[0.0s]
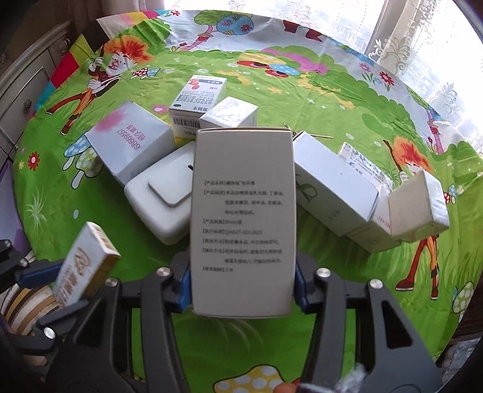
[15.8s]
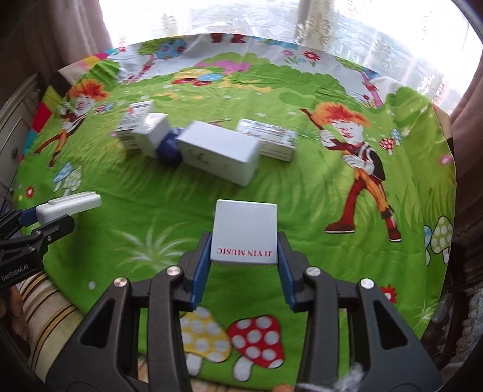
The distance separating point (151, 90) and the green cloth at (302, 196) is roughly 36.6 centimetres.
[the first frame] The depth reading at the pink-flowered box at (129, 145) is 13.3 centimetres.
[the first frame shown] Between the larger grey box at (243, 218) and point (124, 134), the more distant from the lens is point (124, 134).
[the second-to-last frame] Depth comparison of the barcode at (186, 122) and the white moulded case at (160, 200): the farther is the barcode.
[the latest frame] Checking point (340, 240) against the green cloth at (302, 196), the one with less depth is point (340, 240).
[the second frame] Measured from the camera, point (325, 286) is 6.2 centimetres away.
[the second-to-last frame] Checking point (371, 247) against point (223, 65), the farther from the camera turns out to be point (223, 65).
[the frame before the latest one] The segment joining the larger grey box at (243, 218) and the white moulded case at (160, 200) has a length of 7.4 centimetres.
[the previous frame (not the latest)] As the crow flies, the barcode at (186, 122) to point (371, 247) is 20.7 centimetres.
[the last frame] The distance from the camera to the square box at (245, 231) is 11.0 centimetres.
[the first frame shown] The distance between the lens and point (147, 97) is 21.6 centimetres.
